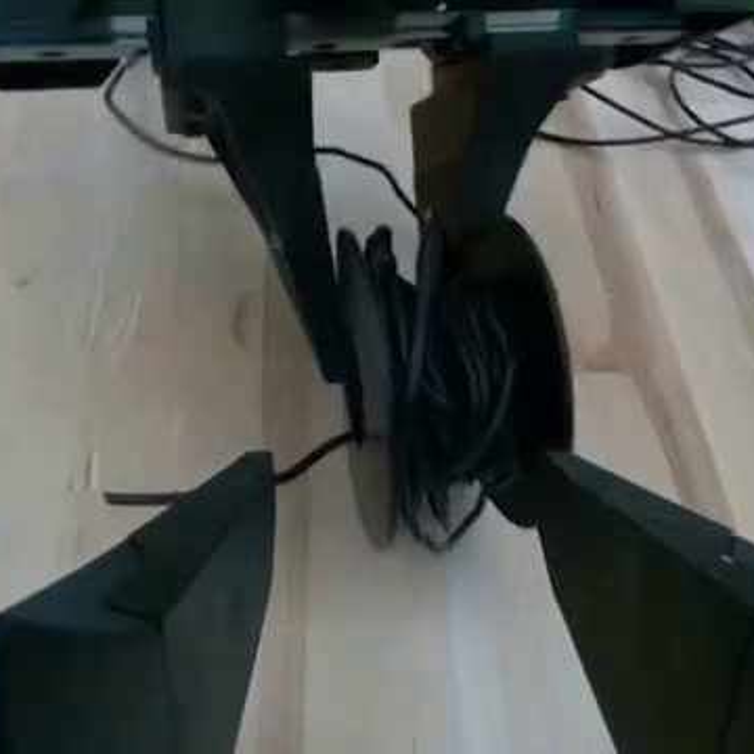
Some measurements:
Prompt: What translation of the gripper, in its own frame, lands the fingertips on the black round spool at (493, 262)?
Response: right by 20 mm, up by 28 mm and forward by 42 mm

